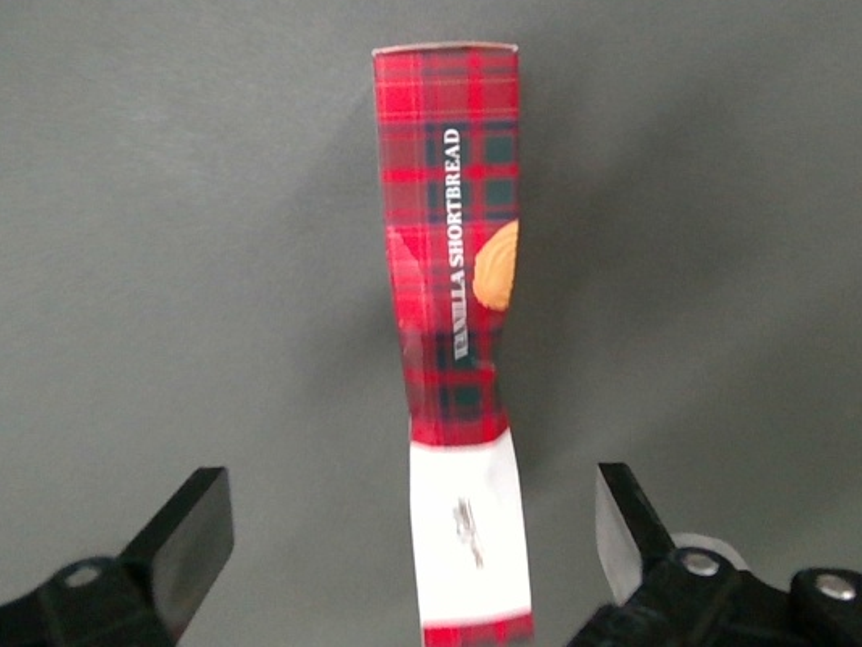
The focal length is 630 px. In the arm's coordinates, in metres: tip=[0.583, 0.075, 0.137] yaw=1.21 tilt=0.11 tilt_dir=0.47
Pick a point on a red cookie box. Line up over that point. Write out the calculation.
Red cookie box: pixel (460, 341)
Going straight down, the gripper lands at: (406, 395)
Offset right in the image ≈ 0.018 m
Offset up in the image ≈ 0.021 m
Image right, in the arm's axes = (cos(yaw), sin(yaw)) = (cos(1.21), sin(1.21)) = (0.353, 0.936)
Image up, in the arm's axes = (-sin(yaw), cos(yaw)) = (-0.936, 0.353)
Move = offset right × image right + offset up × image up = 0.018 × (0.353, 0.936) + 0.021 × (-0.936, 0.353) = (-0.013, 0.024) m
New position = tip + move = (0.583, 0.075) + (-0.013, 0.024) = (0.570, 0.099) m
Length of the move = √((-0.013)² + 0.024²) = 0.027 m
Lined up before moving (within 0.02 m)? 0.027 ≥ 0.02, so no
